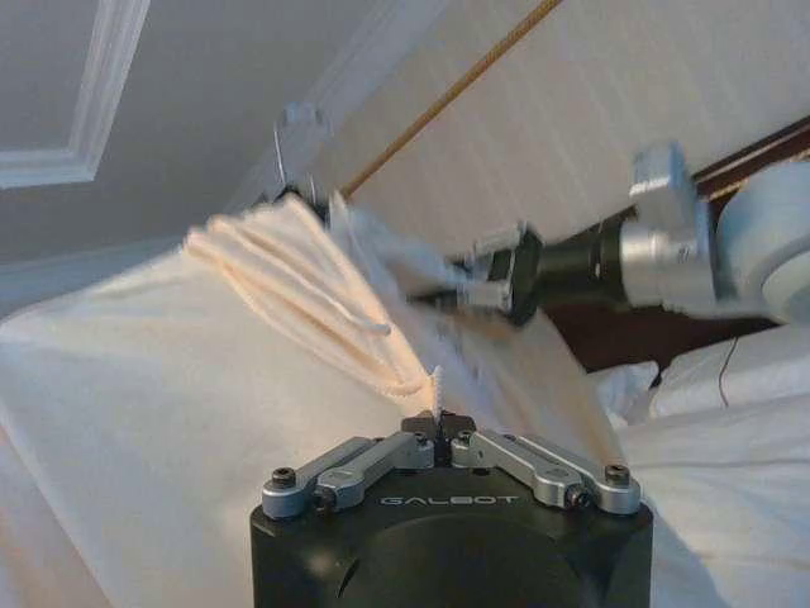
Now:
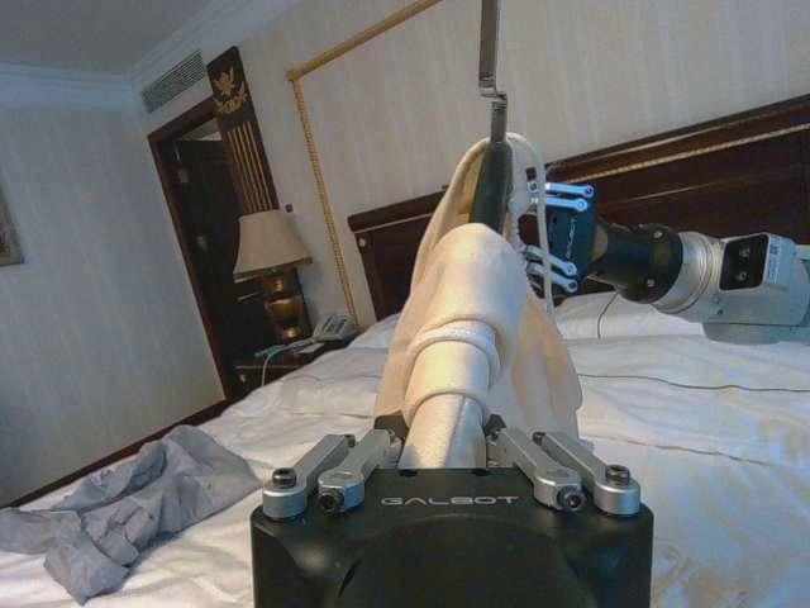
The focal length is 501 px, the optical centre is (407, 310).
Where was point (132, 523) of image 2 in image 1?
out of view
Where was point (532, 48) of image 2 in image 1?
[566, 105]
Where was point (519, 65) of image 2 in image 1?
[557, 125]
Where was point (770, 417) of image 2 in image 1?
out of view
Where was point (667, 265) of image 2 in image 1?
moved
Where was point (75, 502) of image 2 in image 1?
out of view
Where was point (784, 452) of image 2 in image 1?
out of view
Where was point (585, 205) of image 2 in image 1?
moved
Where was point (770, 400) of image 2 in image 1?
out of view
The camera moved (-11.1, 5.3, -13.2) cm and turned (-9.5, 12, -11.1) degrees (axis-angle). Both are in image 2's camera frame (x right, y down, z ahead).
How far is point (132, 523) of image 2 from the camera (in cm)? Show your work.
Same point in image 1: out of view, so can't triangulate
Depth by eye ≈ 92.3 cm
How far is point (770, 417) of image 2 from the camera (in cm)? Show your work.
Same point in image 1: out of view, so can't triangulate
Depth by eye ≈ 87.1 cm
